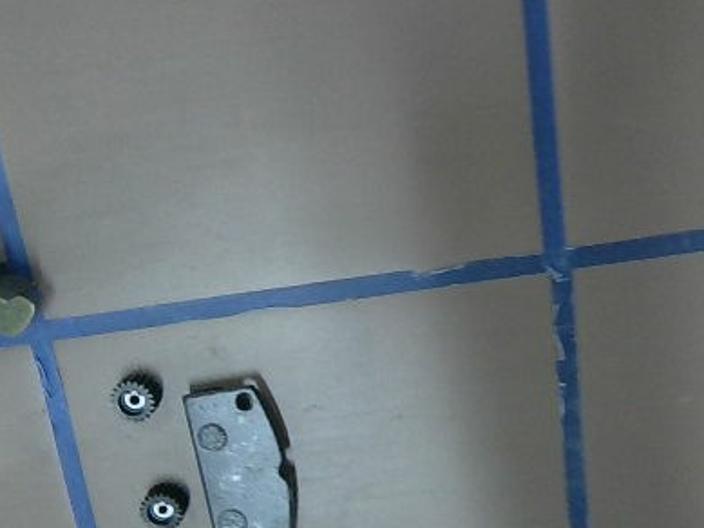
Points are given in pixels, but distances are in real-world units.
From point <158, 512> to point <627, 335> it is 23.5 cm.
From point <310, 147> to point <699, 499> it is 24.6 cm.
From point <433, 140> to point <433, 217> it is 3.3 cm.
